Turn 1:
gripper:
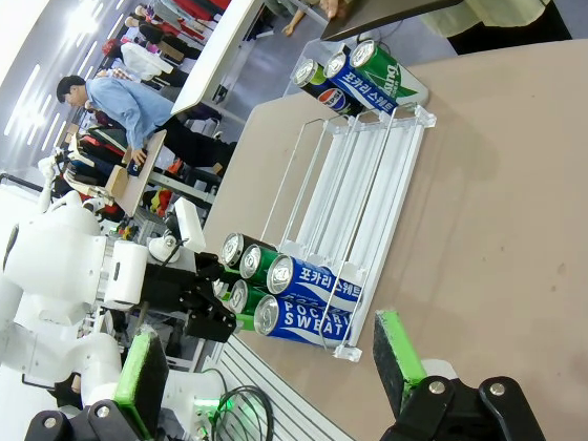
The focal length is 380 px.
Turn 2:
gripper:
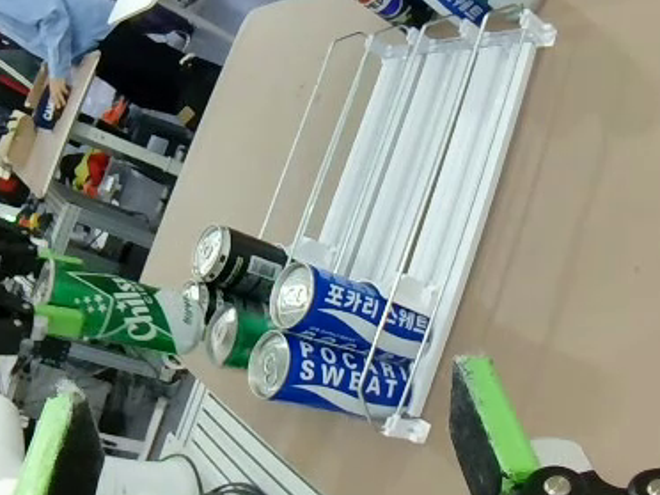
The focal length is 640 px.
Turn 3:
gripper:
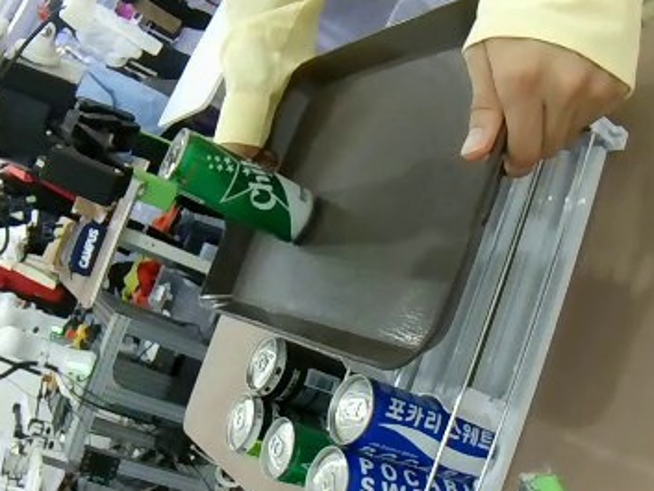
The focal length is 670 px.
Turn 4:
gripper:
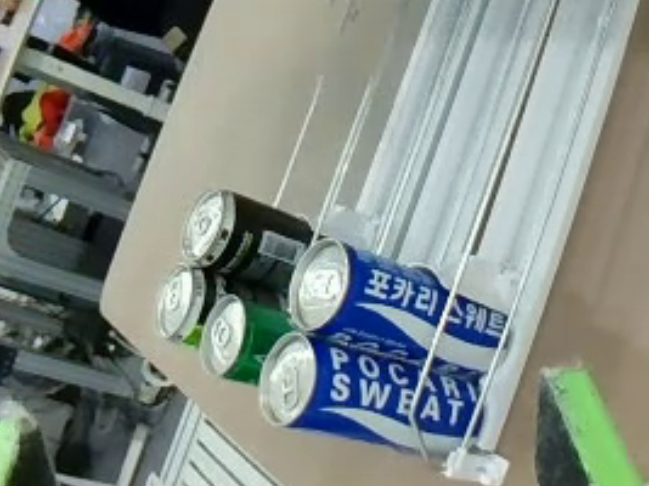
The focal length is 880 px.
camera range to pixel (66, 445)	338.8 centimeters
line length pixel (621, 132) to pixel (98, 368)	256.8 centimeters
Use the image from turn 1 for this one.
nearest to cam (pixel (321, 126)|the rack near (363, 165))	The rack near (363, 165)
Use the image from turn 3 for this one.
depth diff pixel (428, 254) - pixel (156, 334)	-212.0 centimeters
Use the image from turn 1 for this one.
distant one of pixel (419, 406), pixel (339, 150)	Pixel (339, 150)
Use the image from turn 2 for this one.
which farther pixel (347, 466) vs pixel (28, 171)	Pixel (28, 171)
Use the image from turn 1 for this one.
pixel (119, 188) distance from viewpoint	264.2 centimeters
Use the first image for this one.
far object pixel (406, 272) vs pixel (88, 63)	Pixel (88, 63)
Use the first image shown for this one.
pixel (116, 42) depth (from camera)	389.9 centimeters
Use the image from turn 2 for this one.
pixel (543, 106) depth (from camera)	52.6 centimeters
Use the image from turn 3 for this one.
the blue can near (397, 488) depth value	45.5 centimeters
